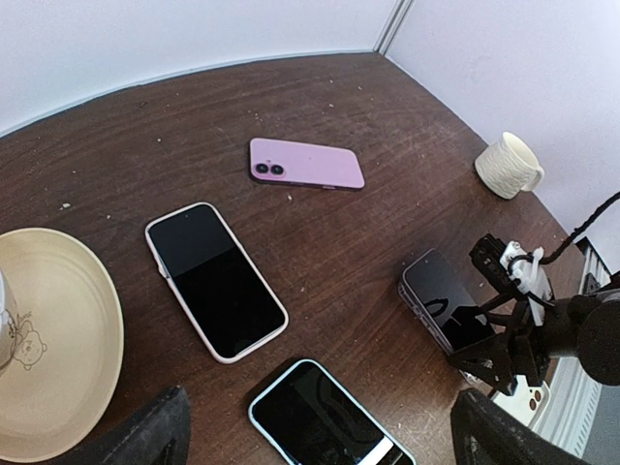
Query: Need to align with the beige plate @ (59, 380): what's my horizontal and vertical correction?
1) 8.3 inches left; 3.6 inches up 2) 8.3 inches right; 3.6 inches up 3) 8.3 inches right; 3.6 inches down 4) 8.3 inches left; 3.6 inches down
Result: 4
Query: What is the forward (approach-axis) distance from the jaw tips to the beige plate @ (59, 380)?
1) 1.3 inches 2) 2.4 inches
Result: 2
